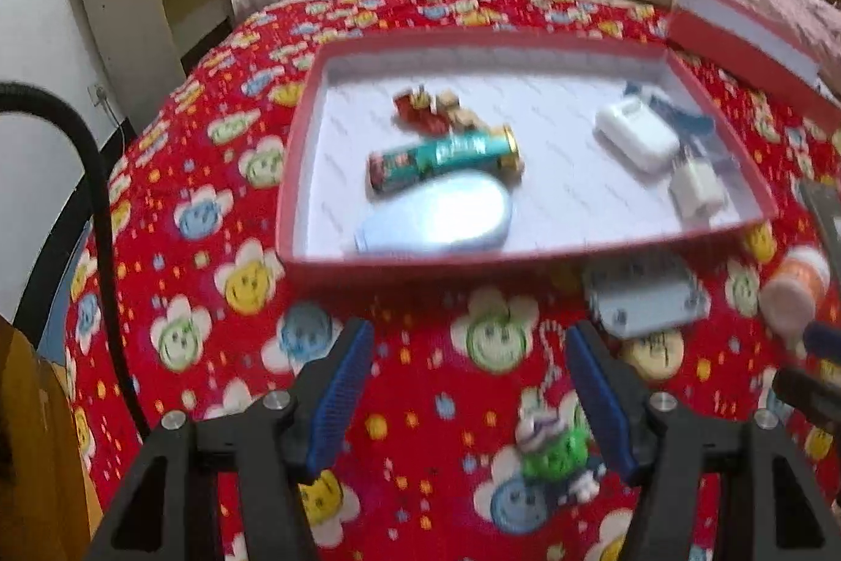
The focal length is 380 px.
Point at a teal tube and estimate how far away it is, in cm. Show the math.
Location: (446, 160)
Opposite edges: (367, 171), (517, 148)
Size in pixels = sqrt((517 - 367)^2 + (171 - 148)^2) = 152 px
Real size: about 7.9 cm
Distance from the camera = focal length * real size / size in pixels = 380 * 7.9 / 152 = 19.8 cm
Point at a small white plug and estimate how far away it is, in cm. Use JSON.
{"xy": [697, 188], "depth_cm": 18.8}
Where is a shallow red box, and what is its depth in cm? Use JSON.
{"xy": [299, 154], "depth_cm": 18.3}
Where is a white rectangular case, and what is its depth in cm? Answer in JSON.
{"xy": [639, 130], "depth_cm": 21.1}
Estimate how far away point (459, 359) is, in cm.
15.6
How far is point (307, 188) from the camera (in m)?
0.190
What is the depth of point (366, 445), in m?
0.133
